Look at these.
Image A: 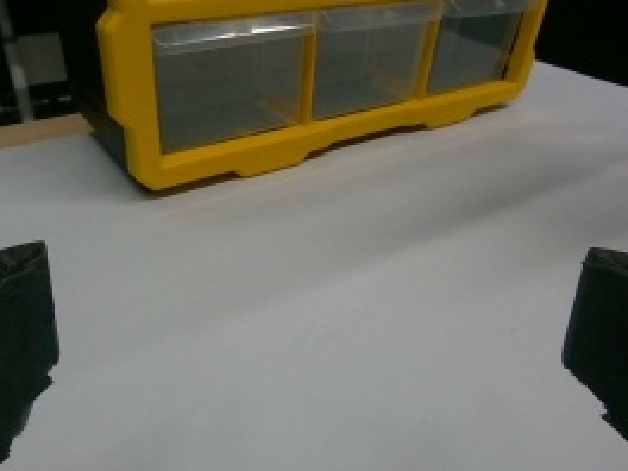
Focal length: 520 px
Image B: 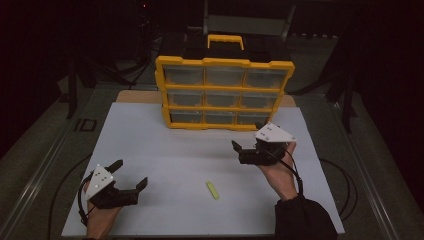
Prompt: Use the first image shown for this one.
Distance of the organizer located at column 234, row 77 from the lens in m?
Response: 0.338 m.

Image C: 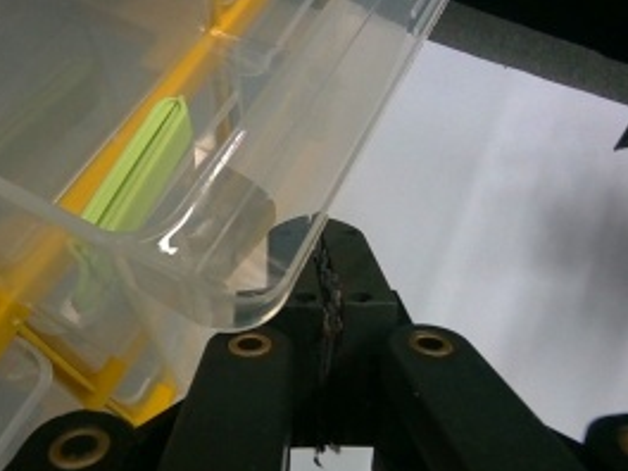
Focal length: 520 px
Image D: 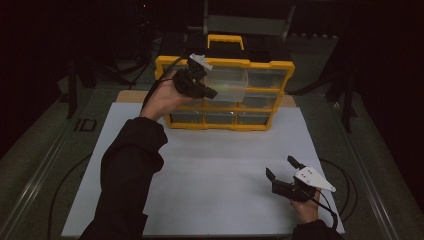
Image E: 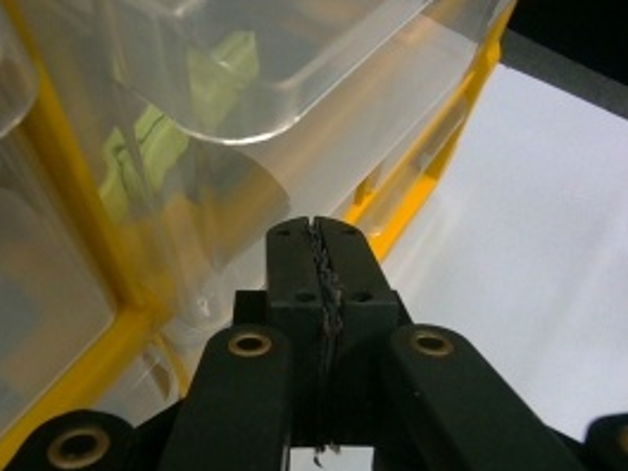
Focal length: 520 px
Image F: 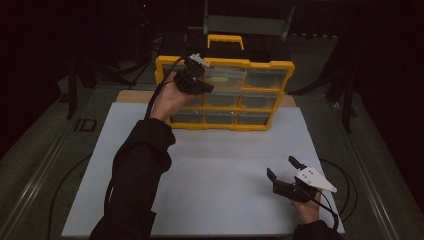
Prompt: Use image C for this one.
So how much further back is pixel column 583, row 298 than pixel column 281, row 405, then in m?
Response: 0.328 m.

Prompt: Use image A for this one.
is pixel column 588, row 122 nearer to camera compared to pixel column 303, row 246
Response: no

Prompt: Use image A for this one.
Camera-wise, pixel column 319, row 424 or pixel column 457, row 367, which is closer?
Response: Looks like pixel column 319, row 424.

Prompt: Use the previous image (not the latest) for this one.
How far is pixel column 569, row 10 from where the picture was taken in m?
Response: Roughly 1.223 m.

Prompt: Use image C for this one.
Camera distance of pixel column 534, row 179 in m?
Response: Maybe 0.439 m.

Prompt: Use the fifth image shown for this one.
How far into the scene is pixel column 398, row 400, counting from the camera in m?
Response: 0.072 m or so.

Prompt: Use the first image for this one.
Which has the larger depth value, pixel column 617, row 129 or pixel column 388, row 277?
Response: Pixel column 617, row 129 is further away.

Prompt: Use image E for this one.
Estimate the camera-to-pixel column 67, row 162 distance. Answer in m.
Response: The depth is 0.072 m.

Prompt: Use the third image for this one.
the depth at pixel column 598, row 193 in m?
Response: 0.437 m, roughly.

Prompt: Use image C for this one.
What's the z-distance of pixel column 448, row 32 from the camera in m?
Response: Its depth is about 1.293 m.

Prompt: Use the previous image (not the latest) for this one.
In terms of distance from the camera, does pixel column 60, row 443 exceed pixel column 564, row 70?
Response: no

